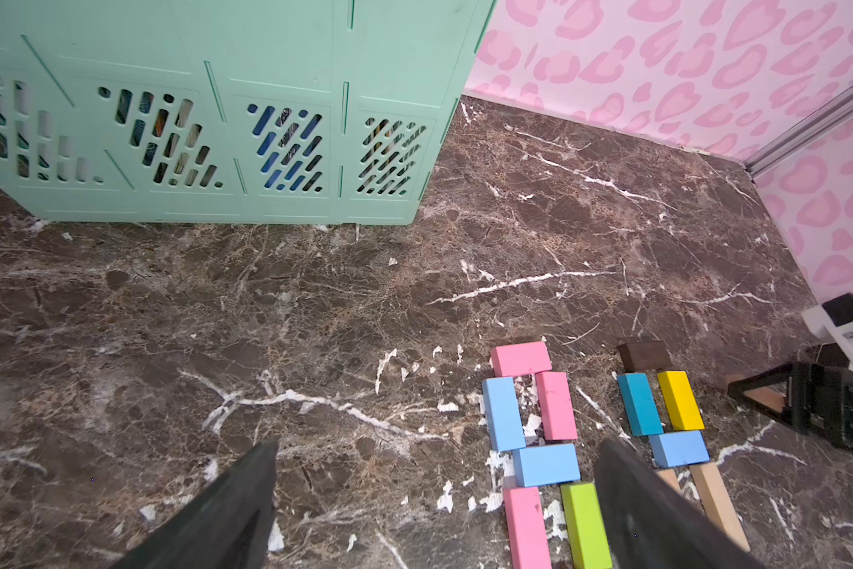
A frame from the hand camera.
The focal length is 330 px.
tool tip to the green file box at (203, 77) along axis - 171 mm.
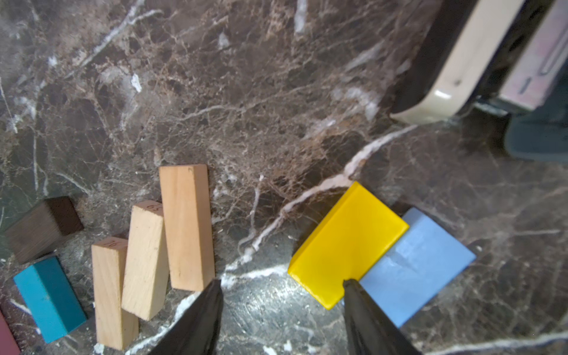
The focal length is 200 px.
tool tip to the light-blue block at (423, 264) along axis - 6 mm.
